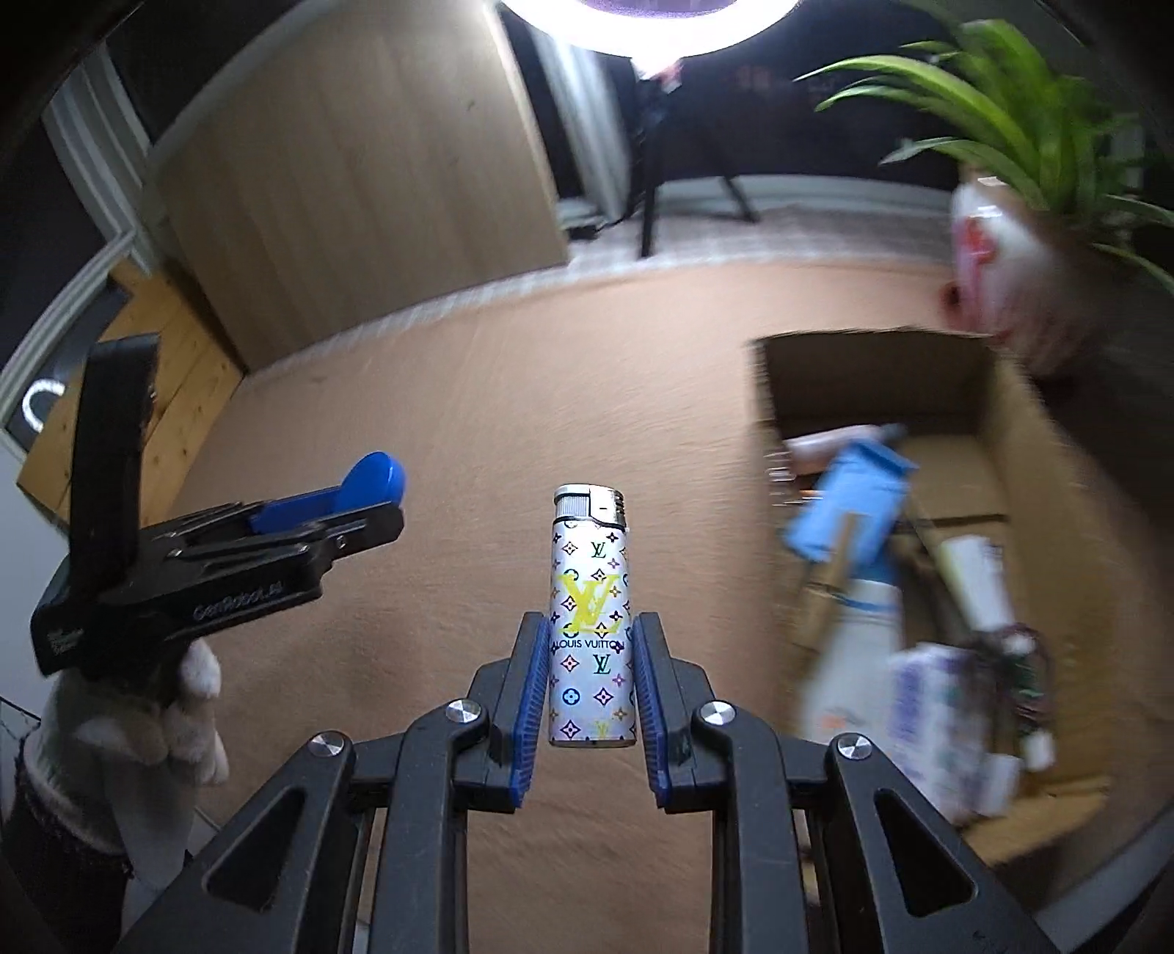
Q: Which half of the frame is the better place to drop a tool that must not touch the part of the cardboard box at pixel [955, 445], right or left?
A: Left.
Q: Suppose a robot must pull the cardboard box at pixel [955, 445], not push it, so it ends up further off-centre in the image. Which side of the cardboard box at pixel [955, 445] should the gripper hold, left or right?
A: Right.
